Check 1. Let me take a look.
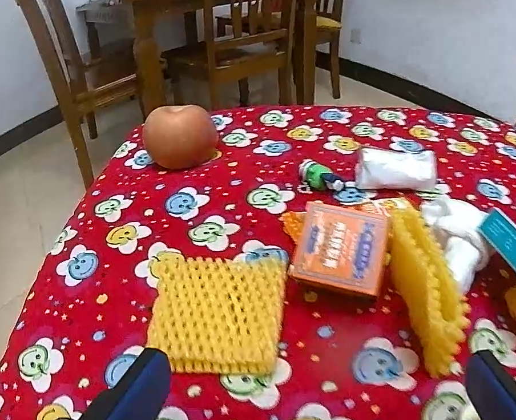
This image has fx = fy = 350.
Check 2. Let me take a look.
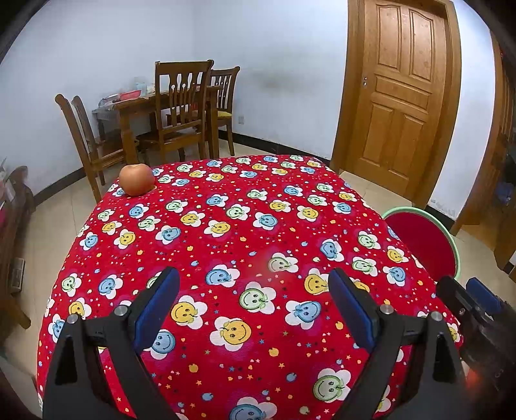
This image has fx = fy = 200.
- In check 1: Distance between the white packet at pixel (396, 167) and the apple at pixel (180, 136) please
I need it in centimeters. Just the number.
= 20.0
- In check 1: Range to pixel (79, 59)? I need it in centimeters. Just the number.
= 150.6
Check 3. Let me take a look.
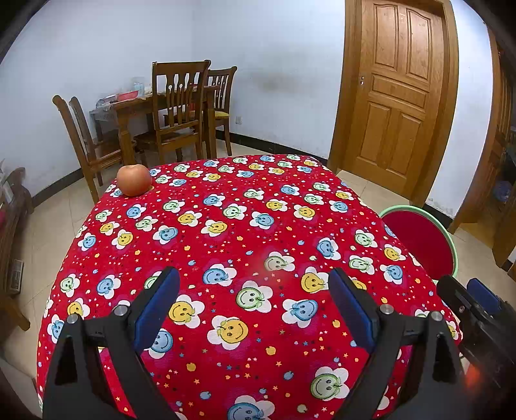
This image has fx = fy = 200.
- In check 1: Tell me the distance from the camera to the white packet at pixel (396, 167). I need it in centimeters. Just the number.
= 27.7
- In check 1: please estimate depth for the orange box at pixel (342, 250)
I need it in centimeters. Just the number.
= 18.0
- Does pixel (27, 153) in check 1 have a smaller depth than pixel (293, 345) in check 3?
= No
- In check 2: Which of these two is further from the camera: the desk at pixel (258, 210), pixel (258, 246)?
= desk at pixel (258, 210)
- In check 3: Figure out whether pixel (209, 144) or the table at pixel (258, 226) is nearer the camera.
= table at pixel (258, 226)
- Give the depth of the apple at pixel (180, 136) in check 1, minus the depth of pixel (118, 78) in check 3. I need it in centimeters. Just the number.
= -109.4
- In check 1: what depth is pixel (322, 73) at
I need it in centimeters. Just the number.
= 218.2
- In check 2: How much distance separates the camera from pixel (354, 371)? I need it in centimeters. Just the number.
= 11.8
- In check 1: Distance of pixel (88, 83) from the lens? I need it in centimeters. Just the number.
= 160.2
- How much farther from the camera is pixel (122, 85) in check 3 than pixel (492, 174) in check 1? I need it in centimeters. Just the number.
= 119.6
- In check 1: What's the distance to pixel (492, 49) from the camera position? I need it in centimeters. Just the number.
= 128.7
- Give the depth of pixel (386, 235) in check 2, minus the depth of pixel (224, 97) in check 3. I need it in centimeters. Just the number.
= -136.2
